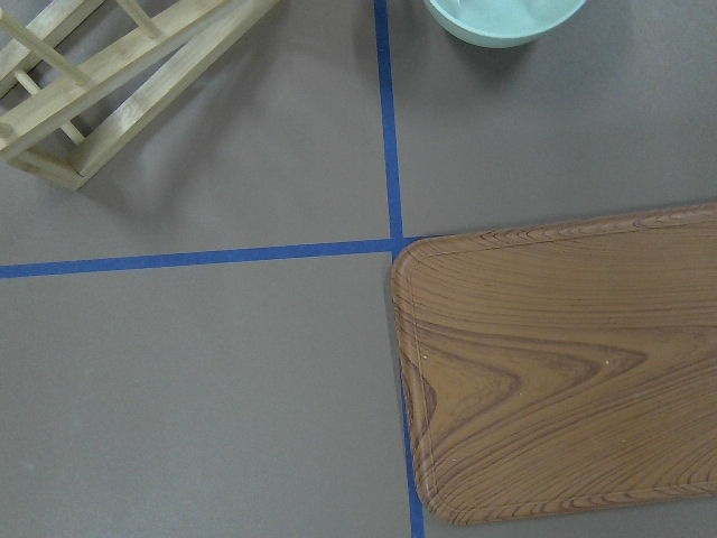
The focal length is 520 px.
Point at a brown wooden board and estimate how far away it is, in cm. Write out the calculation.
Location: (558, 342)
Opposite edges: (551, 226), (587, 509)
Apparent size = sqrt((587 - 551)^2 + (509 - 226)^2) = 285 px
Physical size: about 21.3 cm
Distance = focal length * physical size / apparent size = 520 * 21.3 / 285 = 38.9 cm
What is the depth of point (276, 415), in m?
0.409
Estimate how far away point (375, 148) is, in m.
0.416
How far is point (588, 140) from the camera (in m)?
0.410
